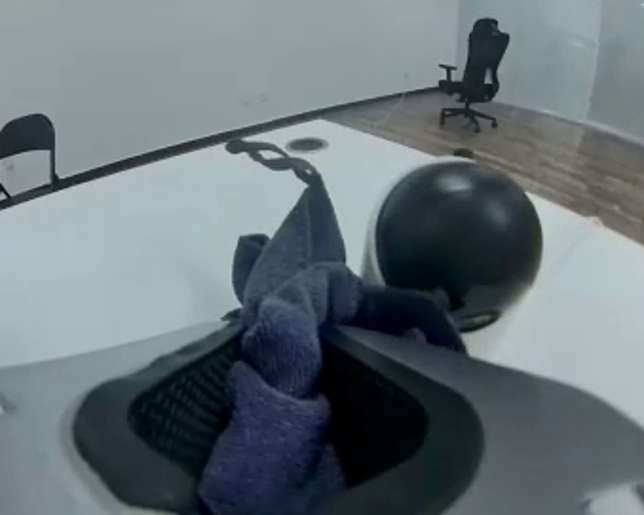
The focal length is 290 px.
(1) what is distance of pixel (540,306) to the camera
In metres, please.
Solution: approximately 0.18 meters
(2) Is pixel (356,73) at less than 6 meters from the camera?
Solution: yes
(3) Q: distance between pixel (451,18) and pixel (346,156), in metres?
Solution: approximately 4.91 meters
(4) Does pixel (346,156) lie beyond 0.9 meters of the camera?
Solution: no
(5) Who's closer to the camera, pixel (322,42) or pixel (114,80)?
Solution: pixel (114,80)
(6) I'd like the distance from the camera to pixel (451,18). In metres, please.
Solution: approximately 3.28 meters
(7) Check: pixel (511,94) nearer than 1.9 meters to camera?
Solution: no
